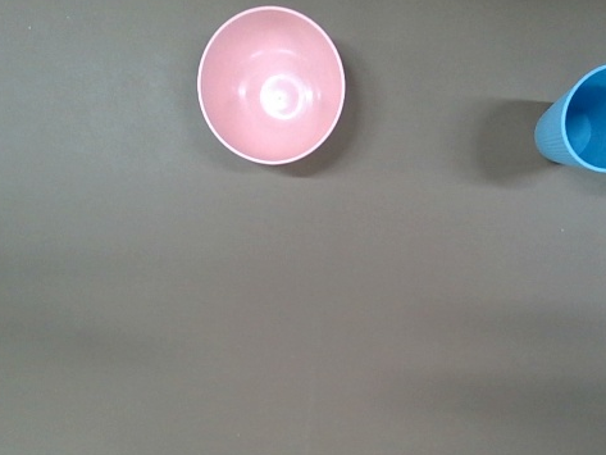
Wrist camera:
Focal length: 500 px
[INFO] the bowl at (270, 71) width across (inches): 5.3
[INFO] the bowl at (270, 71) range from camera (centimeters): 48.4
